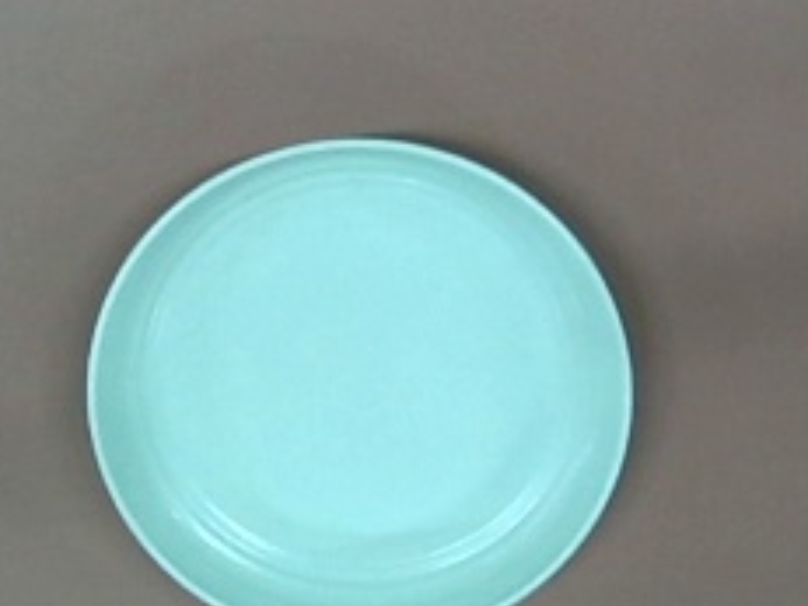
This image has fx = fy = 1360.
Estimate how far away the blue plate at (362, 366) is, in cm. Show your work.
True span ≈ 19.8 cm
Edges: (89, 394), (631, 394)
Span in the image = 631 − 89 = 542 px
Distance from the camera = focal length × true span / span in the image = 1360 × 19.8 / 542 = 49.7 cm
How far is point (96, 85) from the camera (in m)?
0.490
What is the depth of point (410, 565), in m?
0.526
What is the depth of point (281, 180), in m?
0.490
